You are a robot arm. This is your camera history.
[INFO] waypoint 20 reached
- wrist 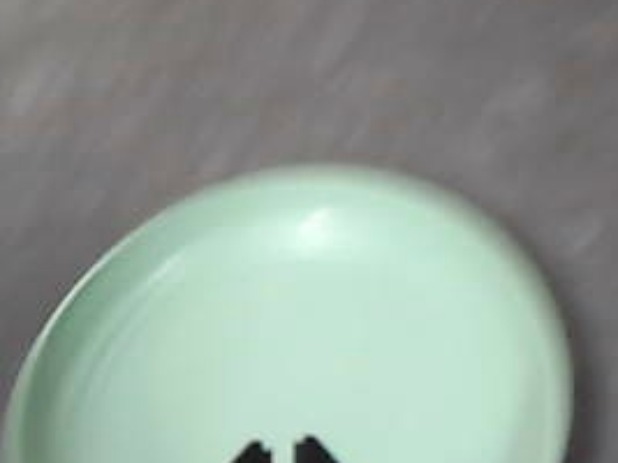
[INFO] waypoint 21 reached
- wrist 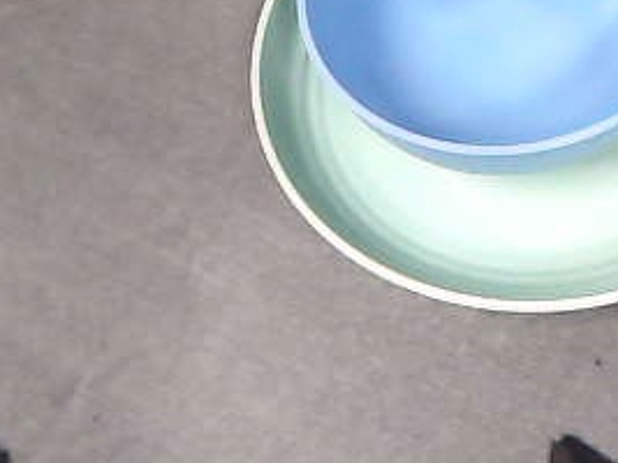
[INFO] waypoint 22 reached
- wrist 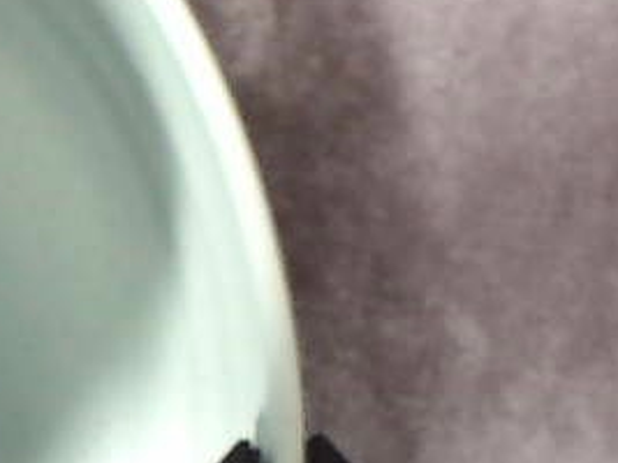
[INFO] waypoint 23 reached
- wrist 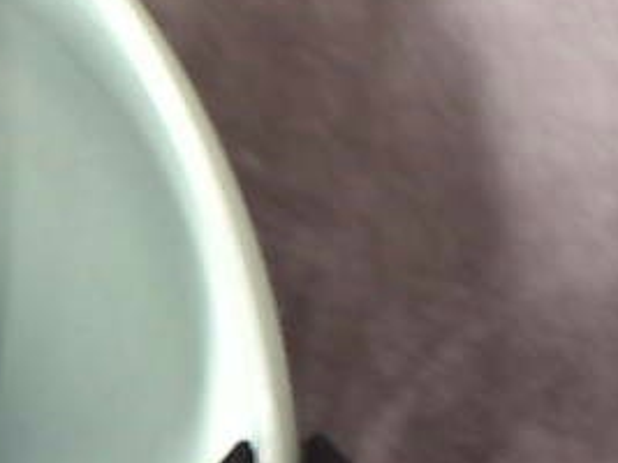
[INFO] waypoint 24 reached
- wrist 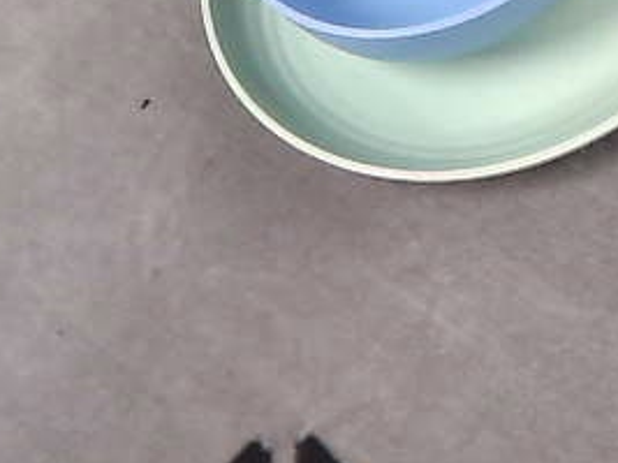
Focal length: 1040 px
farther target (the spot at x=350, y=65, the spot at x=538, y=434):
The spot at x=350, y=65.
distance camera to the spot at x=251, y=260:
38.0 cm.
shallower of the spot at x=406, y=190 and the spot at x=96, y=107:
The spot at x=406, y=190.
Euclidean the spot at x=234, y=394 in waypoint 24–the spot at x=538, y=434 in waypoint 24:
10.4 cm.
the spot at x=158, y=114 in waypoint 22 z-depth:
13.1 cm.
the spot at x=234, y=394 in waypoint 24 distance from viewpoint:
36.3 cm.
